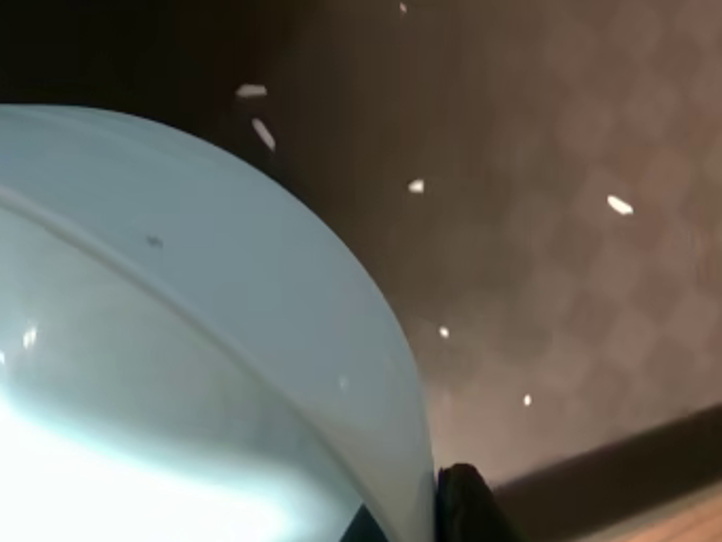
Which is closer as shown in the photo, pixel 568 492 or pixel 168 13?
pixel 168 13

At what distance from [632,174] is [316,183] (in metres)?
0.072

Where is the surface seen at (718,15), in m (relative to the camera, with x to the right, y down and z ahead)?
(0.083, -0.059, 0.151)

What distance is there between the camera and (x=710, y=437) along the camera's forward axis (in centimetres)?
16.6

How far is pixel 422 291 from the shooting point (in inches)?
5.92

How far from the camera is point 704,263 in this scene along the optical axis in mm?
159

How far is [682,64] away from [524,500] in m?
0.109

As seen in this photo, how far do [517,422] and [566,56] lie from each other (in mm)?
84

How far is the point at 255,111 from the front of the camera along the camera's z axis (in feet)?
0.462

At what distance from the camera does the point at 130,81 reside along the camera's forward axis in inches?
5.40

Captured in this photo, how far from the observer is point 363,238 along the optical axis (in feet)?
0.482

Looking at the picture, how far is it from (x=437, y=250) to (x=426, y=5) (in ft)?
0.170

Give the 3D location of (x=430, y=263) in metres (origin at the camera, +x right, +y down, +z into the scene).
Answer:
(0.016, -0.002, 0.150)

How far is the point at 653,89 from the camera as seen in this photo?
0.152 meters

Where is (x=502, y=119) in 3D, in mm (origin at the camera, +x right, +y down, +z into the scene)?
(31, -33, 148)

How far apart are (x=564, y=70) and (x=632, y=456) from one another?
94 mm

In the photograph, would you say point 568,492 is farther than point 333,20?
Yes

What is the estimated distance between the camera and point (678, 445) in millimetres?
165

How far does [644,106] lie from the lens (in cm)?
15.2

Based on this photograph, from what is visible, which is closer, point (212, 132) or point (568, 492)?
point (212, 132)

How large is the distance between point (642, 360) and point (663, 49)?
7.3 centimetres
